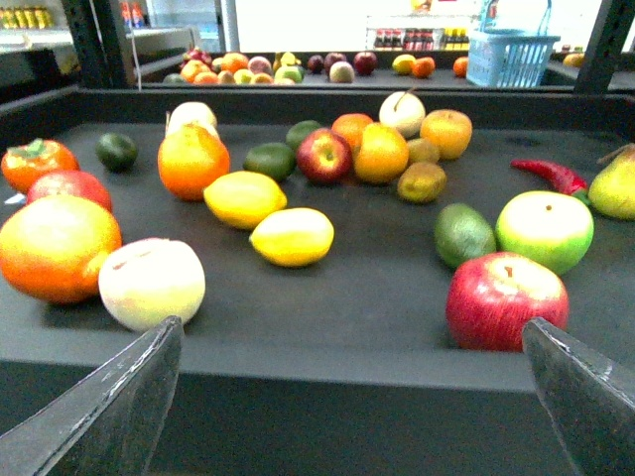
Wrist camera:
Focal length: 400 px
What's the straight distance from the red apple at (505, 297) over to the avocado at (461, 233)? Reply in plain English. The avocado at (461, 233) lies at a distance from the red apple at (505, 297) of about 5.4 inches.
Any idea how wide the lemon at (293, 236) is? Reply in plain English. A gripper closing on the lemon at (293, 236) needs an opening of about 2.3 inches.
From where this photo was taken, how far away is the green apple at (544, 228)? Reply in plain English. The range from the camera to the green apple at (544, 228) is 14.1 inches.
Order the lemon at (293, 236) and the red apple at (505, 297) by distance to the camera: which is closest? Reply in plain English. The nearer to the camera, of the lemon at (293, 236) and the red apple at (505, 297), is the red apple.
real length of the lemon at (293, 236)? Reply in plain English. The span of the lemon at (293, 236) along its longest direction is 3.3 inches.
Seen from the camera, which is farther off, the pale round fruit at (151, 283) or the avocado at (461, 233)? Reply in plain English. Of the pale round fruit at (151, 283) and the avocado at (461, 233), the one sitting further away is the avocado.
